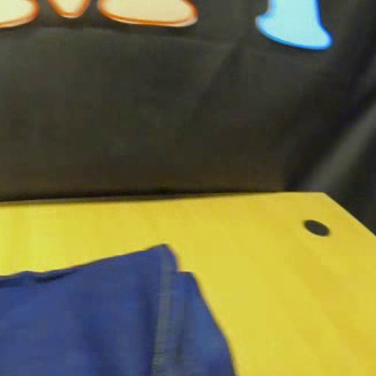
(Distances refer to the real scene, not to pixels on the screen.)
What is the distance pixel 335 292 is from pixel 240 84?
369 mm

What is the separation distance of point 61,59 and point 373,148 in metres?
0.677

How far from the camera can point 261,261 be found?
50.6 cm

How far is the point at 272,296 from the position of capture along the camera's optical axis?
0.441 meters

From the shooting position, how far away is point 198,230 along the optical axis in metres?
0.547

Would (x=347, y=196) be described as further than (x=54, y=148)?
Yes

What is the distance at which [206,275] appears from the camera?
17.97 inches

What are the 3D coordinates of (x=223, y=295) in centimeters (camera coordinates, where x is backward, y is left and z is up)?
(-42.6, -4.7, -14.4)

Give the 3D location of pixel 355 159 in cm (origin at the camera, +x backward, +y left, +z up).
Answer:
(-75.1, -37.2, 8.5)

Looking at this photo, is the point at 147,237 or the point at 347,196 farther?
the point at 347,196

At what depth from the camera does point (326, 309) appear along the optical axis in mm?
437

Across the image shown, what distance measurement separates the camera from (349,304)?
0.453 meters

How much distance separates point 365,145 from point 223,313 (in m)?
0.575

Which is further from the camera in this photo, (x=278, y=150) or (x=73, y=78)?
(x=278, y=150)

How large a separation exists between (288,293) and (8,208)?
0.432m

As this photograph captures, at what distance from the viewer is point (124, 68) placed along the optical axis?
1.540 ft

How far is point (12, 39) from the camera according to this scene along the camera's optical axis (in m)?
0.390
